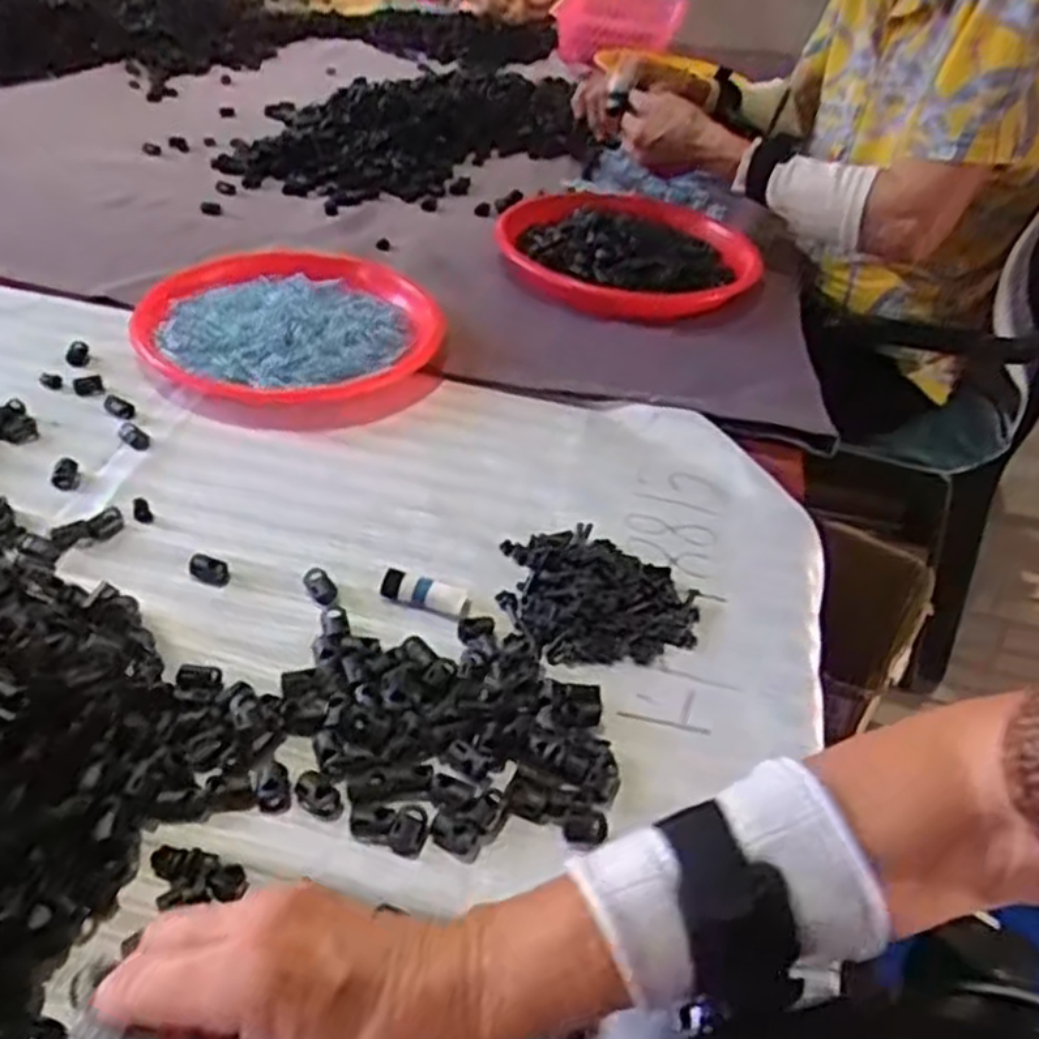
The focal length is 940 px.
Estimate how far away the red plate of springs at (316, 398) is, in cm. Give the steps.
Edge pixels: (128, 339), (445, 339)
Physical span ≈ 24.0 cm
Span in pixels = 445 − 128 = 317 px
Depth = focal length × physical span / span in pixels = 940 × 24.0 / 317 = 71.2 cm
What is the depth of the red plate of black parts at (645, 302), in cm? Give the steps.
Edge pixels: (496, 244), (762, 269)
Physical span ≈ 23.3 cm
Span in pixels = √((762 − 496)² + (269 − 244)²) = 267 px
Depth = focal length × physical span / span in pixels = 940 × 23.3 / 267 = 82.0 cm
